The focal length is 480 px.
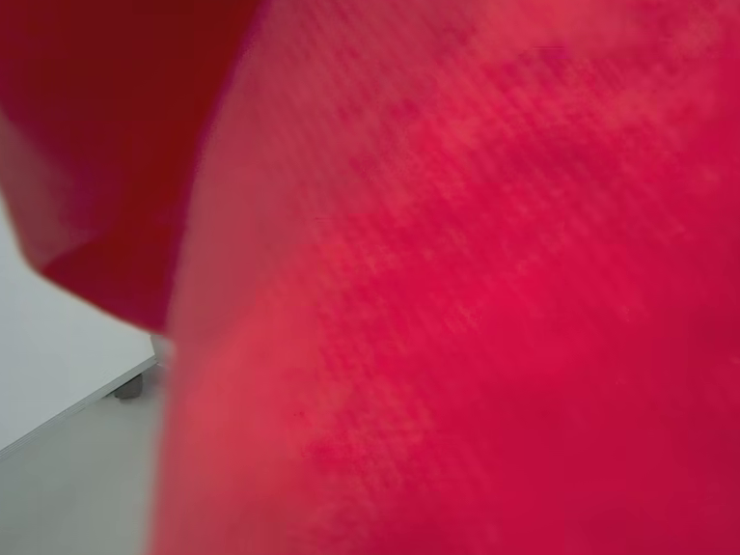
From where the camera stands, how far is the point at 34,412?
71.4cm

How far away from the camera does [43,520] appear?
68.9cm

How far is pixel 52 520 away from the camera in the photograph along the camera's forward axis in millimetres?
688

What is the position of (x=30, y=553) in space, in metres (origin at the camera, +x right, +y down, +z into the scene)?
(-0.432, 0.353, 0.646)

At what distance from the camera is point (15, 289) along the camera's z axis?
2.163 ft

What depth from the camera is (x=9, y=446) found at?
0.69 metres

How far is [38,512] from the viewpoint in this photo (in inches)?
27.61

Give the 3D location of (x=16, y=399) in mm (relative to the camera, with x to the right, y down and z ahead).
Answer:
(-470, 164, 691)

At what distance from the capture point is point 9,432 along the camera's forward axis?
2.266 ft

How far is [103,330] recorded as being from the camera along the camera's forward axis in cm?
78.3

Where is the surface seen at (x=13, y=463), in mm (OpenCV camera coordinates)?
(-540, 285, 781)

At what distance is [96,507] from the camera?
0.70 m
